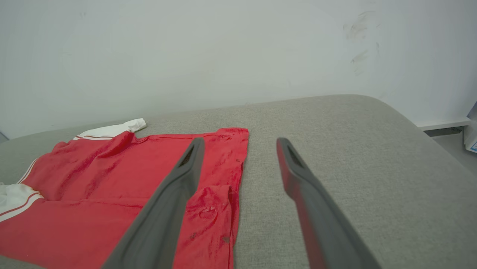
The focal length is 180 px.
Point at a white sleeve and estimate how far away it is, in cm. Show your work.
Pixel: (105, 133)
Edge pixels: (75, 140), (145, 123)
Span in the image = sqrt((145 - 75)**2 + (140 - 123)**2) = 72 px
Physical span ~ 14.6 cm
Distance = focal length * physical span / span in the image = 180 * 14.6 / 72 = 36.5 cm
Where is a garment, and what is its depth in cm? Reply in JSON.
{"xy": [87, 186], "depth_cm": 27.5}
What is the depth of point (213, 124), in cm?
38.1
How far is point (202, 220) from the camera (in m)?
0.21
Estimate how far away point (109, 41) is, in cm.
51.4
